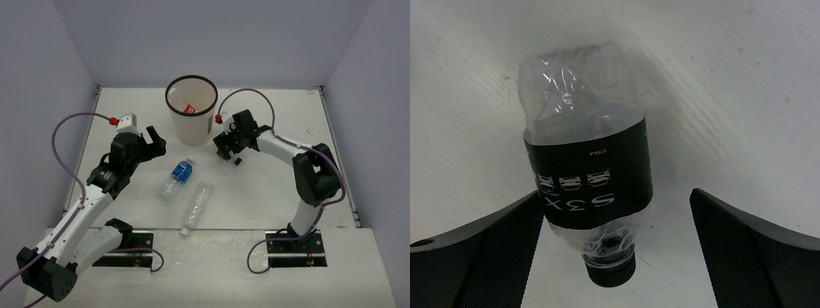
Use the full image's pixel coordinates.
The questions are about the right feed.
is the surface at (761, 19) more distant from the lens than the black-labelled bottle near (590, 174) yes
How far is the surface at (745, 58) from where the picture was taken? roughly 151 mm
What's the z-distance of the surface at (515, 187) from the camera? roughly 177 mm
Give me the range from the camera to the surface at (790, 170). roughly 171 mm
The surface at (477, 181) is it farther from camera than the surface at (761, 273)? yes
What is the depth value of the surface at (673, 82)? roughly 156 mm
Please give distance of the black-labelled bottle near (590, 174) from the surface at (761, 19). roughly 134 mm
